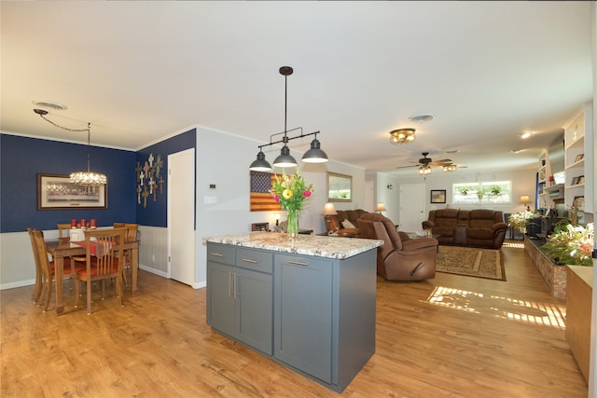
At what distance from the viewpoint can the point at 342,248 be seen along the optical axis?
1866mm

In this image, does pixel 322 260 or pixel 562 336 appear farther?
pixel 562 336

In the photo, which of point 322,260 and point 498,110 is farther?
point 498,110

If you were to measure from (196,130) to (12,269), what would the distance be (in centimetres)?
357

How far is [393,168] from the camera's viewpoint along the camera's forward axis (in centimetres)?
836

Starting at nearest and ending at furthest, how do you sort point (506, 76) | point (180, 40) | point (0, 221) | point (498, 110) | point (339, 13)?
point (339, 13), point (180, 40), point (506, 76), point (498, 110), point (0, 221)

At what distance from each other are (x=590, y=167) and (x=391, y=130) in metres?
2.28

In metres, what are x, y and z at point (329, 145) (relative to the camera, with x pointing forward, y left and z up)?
(5.24, -0.62, 1.05)

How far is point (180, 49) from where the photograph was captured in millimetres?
1952

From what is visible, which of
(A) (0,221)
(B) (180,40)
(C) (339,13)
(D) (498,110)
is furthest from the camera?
(A) (0,221)

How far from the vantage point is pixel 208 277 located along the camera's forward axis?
2.52 m

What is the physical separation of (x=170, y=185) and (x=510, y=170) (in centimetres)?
1029

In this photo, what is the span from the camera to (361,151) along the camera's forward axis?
580cm

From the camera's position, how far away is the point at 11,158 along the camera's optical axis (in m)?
4.13

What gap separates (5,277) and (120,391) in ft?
12.9

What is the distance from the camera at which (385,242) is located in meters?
3.98

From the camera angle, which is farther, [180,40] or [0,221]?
[0,221]

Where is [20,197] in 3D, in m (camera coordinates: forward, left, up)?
(4.19, 4.41, 0.03)

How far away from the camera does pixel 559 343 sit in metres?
2.32

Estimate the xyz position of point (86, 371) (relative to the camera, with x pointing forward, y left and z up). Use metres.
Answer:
(1.98, 1.59, -1.29)

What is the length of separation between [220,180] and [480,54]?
3.53 meters

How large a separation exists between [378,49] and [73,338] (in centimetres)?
363

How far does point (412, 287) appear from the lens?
12.7 ft
